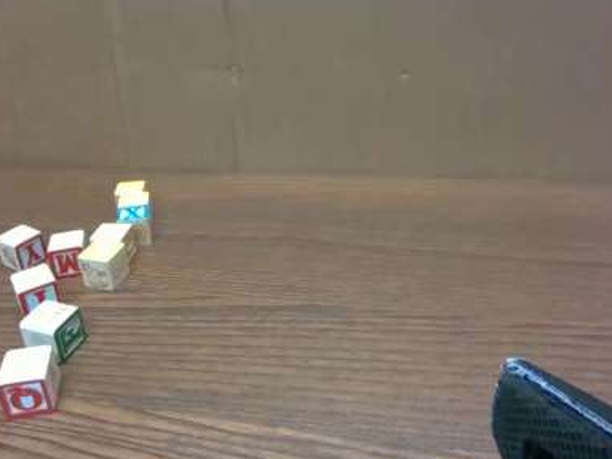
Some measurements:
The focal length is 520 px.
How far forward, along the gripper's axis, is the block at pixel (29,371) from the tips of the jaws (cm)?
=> 17.1 centimetres
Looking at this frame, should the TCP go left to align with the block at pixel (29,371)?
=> yep
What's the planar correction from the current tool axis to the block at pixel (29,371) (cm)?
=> 13.0 centimetres left, then 15.9 centimetres down
